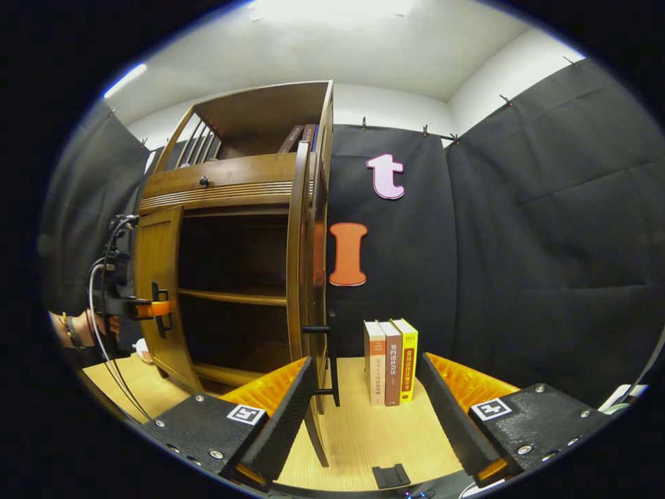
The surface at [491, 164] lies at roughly seventy-eight centimetres from the camera.
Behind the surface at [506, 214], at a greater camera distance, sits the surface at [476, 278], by fifteen centimetres.
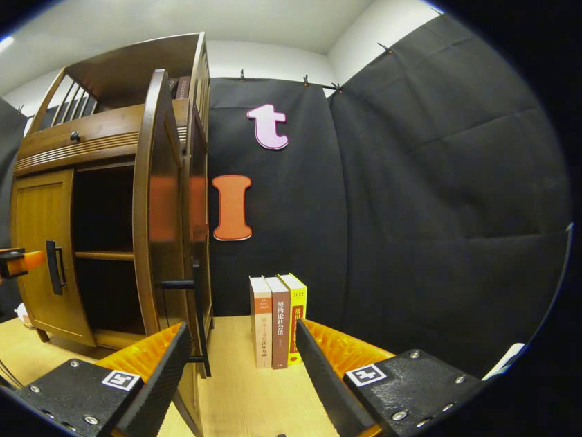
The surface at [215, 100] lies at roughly ninety-seven centimetres from the camera.
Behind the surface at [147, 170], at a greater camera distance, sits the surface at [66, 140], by eighteen centimetres.
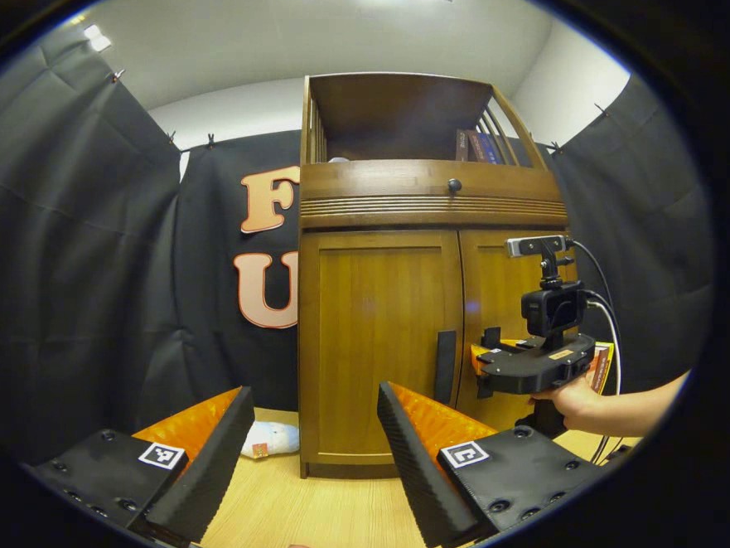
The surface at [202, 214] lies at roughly ninety-nine centimetres from the camera.
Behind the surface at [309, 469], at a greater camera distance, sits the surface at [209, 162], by sixty centimetres.
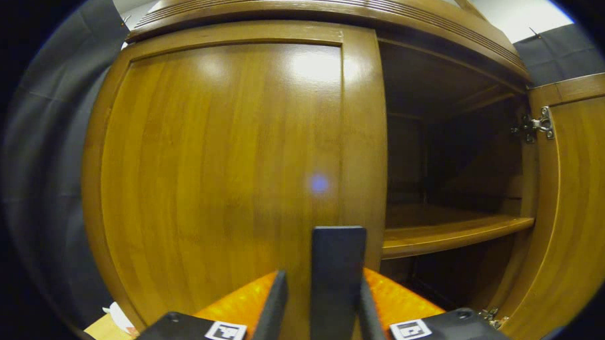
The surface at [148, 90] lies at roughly fourteen centimetres from the camera.
